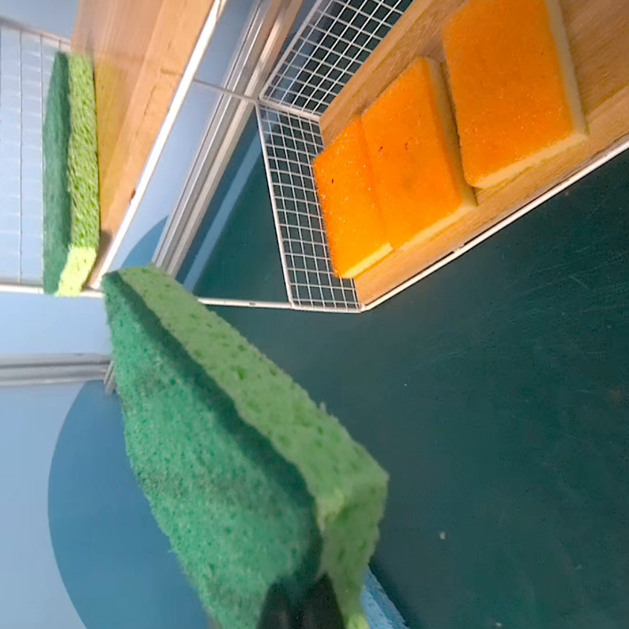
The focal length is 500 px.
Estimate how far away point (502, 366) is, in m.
0.343
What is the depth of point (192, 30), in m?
0.176
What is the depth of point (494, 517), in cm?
34.7
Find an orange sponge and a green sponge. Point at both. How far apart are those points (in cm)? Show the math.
Orange sponge: at (504, 36), depth: about 31.2 cm
Green sponge: at (68, 133), depth: about 29.0 cm
Gap across the image: about 27.0 cm
Depth gap = 31.2 - 29.0 = 2.2 cm
Straight-line distance = sqrt(gap across the image^2 + depth gap^2) = sqrt(27.0^2 + 2.2^2) = 27.1 cm
